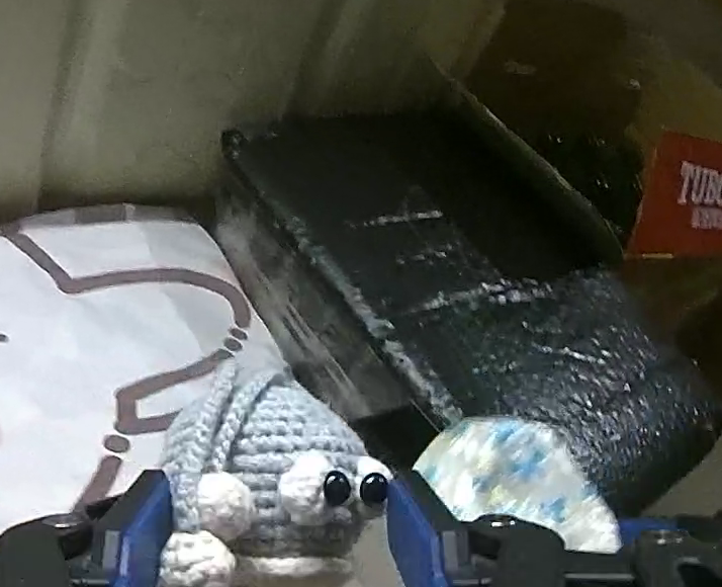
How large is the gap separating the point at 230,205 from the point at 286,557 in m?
0.41

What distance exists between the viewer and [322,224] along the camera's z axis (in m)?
0.48

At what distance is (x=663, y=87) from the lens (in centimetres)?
78.0

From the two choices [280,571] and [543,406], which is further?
[543,406]

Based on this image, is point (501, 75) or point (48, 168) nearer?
point (48, 168)

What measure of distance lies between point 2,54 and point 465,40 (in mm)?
388

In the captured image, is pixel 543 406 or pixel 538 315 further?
pixel 538 315

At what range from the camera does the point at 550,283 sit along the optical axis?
0.52 m

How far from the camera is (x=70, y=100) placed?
44.9 cm

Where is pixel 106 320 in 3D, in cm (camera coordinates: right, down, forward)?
(-15.6, 1.6, 44.6)

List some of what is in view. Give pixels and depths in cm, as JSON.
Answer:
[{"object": "red Tuborg box", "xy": [714, 207], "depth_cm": 65.0}, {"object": "black case", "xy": [446, 283], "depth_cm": 47.5}, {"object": "grey crocheted doll", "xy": [274, 491], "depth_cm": 13.9}]

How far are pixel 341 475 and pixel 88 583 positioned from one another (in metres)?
0.06

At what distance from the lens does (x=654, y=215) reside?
58.3 cm

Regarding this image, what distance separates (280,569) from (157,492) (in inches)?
1.15

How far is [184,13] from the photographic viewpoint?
0.45 meters

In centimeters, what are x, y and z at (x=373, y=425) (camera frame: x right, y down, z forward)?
(0.7, 7.0, 40.0)

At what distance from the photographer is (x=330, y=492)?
0.452 ft

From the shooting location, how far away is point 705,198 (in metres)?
0.63
